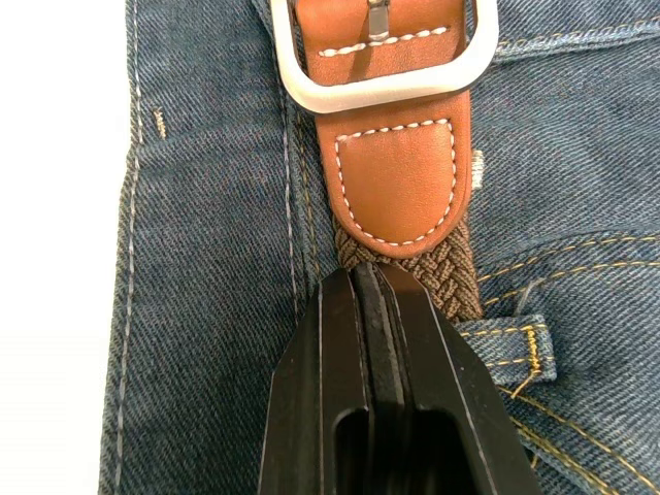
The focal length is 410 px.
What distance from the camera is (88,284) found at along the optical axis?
0.095 metres

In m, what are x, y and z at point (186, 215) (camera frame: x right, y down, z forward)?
(-0.035, -0.007, 0.097)

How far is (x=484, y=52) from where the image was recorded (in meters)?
0.082

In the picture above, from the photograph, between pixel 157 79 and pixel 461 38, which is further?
pixel 157 79

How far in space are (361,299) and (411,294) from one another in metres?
0.010

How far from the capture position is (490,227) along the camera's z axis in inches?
3.78

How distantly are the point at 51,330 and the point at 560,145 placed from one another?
0.433 ft

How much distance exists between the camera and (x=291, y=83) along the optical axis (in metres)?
0.087

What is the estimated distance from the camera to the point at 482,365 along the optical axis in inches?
2.48

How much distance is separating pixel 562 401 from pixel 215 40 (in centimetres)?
12.1

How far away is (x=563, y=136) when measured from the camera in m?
0.102

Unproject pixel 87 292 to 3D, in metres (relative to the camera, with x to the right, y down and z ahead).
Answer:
(-0.058, 0.012, 0.094)

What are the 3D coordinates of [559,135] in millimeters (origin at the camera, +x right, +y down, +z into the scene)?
(58, -28, 102)

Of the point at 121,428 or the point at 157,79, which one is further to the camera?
the point at 157,79

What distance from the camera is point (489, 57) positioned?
0.269 ft

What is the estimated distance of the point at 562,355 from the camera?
82 mm

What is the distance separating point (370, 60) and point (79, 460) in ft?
0.347

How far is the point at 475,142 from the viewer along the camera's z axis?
10.2 centimetres

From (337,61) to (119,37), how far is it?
0.067 meters

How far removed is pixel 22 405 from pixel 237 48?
0.102 metres
